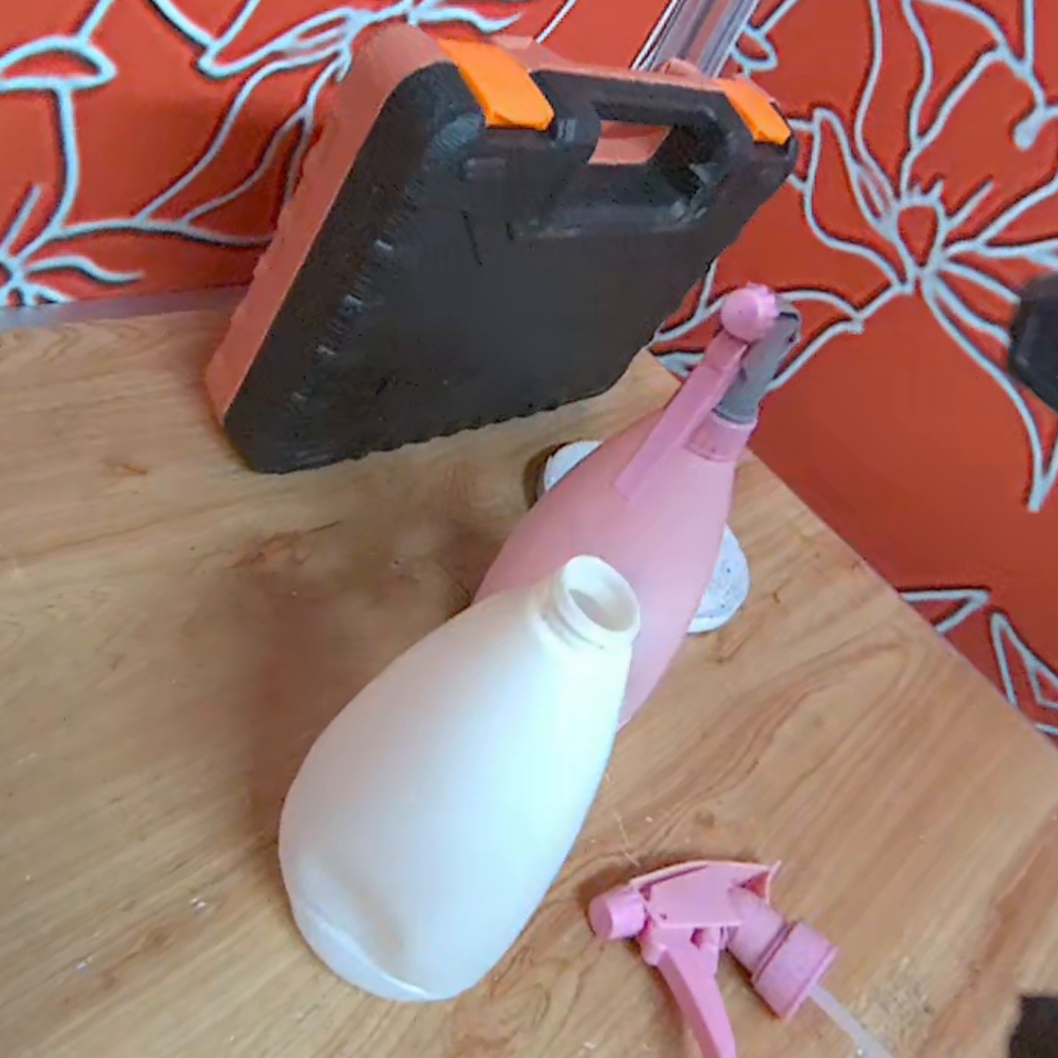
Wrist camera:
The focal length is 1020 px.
Query: In the camera view, does sliding the pink bottle seen at 640,509 toward the white bottle seen at 447,782 mean moving it left or right?
Result: Left.
Query: If a tool must reach the pink bottle seen at 640,509 from the side not facing the white bottle seen at 447,782, is that right or left, from the camera's view?
Result: Right.
